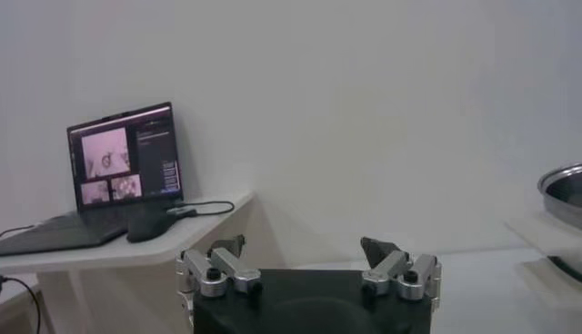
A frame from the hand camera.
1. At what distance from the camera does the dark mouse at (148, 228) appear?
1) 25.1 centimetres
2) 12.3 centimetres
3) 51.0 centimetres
3
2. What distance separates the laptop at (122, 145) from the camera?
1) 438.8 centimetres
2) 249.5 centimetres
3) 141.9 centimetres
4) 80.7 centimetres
4
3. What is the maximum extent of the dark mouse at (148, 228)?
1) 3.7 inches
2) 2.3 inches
1
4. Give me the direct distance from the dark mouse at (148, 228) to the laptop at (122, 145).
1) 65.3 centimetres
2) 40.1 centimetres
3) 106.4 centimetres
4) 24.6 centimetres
2
